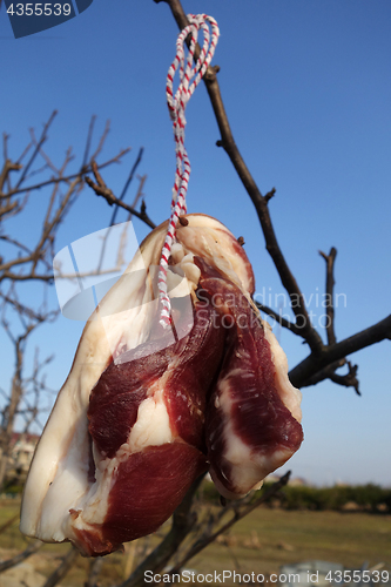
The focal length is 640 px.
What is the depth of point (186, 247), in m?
0.489
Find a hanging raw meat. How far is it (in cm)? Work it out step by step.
Position in the image: (162, 398)
Opposite edges: (75, 544), (247, 260)
Size in pixels = √((247 - 75)² + (544 - 260)²) = 332 px
Real size ≈ 23.0 cm
Distance = focal length · real size / size in pixels = 640 · 23.0 / 332 = 44.3 cm
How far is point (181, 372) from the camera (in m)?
0.443
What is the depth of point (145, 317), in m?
0.478
